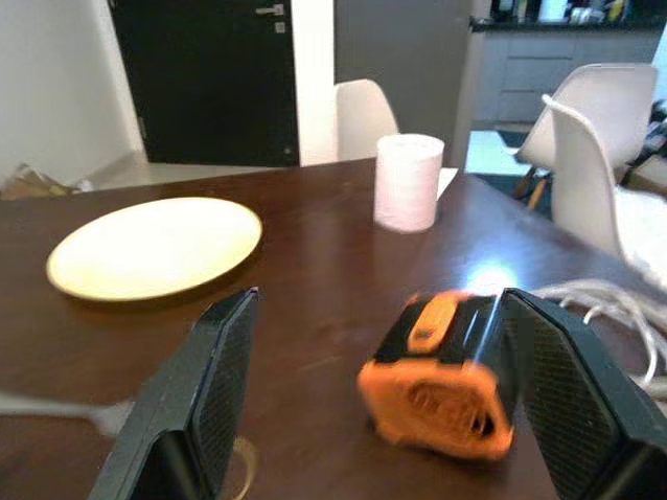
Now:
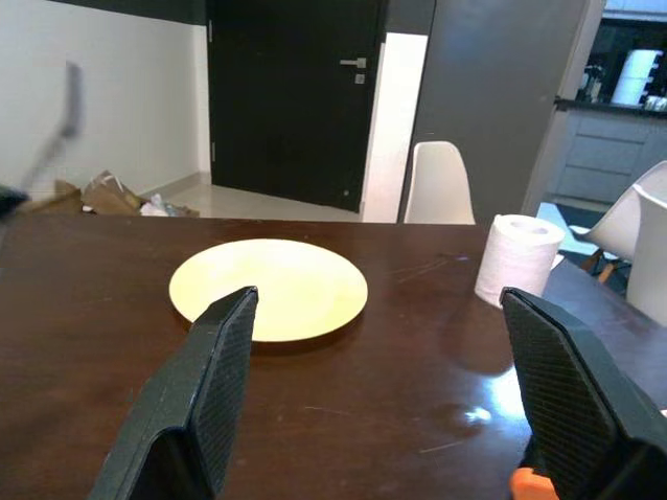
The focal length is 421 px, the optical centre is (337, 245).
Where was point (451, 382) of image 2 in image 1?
[338, 304]
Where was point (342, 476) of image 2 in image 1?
hidden
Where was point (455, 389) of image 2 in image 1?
[340, 310]
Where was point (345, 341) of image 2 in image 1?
[236, 284]
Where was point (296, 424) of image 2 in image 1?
hidden
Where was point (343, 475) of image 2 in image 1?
hidden
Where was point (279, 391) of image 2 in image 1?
[161, 341]
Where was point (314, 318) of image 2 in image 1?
[205, 267]
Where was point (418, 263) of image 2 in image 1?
[323, 199]
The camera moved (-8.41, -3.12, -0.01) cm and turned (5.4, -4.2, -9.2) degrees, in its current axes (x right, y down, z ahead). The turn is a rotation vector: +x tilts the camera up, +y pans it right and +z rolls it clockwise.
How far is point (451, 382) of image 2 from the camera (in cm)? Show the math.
Same point in image 1: (338, 304)
Lens distortion: small
Without the rotation = (338, 304) rotated by (-5.4, 4.2, 9.2) degrees = (356, 347)
Parallax in x = 356 - 451 = -95 px
Pixels from centre = 356 - 337 = 19 px
Depth = (focal length * move right - pixels from centre * move ahead) / parallax = (421 * (-8.41) - 19 * (-0.01)) / (-95) = (-3540.61 - (-0.19)) / (-95) = -3540.42 / (-95) = 37.3 cm
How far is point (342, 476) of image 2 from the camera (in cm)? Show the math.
Same point in image 1: hidden, so can't triangulate
Estimated depth: about 27.9 cm
